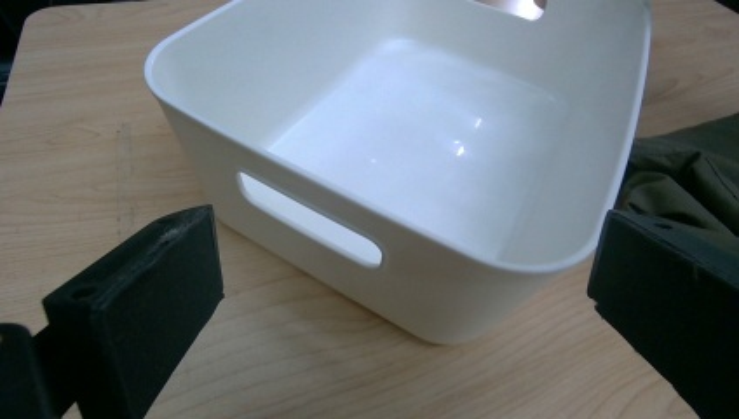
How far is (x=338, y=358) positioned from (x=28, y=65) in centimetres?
34.3

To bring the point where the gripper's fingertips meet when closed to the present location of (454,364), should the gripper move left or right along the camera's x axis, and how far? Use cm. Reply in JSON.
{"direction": "right", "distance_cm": 3.3}

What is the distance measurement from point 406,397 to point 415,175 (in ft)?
0.47

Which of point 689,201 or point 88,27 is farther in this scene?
point 88,27

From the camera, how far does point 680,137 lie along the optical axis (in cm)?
29.0

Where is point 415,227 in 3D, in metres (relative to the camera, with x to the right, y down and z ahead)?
(0.015, 0.006, 0.122)

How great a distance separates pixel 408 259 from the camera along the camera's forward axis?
137mm

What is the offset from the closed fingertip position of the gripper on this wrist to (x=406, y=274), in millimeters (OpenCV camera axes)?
(5, 18, 32)

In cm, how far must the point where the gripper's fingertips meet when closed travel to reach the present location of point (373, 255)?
11.3

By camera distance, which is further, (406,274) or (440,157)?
(440,157)

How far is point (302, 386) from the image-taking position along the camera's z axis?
0.18m

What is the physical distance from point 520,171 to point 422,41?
0.564 feet

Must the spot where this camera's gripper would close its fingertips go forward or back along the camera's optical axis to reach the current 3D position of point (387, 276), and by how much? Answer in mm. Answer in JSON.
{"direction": "forward", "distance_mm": 43}

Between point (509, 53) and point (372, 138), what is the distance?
152mm

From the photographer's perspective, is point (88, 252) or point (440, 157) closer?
point (88, 252)

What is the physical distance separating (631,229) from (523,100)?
285mm

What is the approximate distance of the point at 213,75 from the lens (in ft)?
0.69

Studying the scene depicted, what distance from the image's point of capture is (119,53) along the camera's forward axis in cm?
32.5

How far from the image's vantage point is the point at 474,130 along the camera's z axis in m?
0.30

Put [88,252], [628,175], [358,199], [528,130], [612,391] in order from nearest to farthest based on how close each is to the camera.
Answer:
[358,199]
[612,391]
[88,252]
[628,175]
[528,130]

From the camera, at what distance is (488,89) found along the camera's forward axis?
1.107ft

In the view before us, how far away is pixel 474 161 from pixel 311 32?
5.96 inches

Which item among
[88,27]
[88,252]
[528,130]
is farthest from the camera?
[88,27]

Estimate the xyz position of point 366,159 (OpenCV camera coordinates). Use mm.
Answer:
(-2, -36, 272)

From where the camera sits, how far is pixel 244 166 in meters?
0.16

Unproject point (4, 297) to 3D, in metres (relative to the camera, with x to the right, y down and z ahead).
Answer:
(-0.186, 0.045, 0.192)

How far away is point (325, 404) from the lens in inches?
6.91
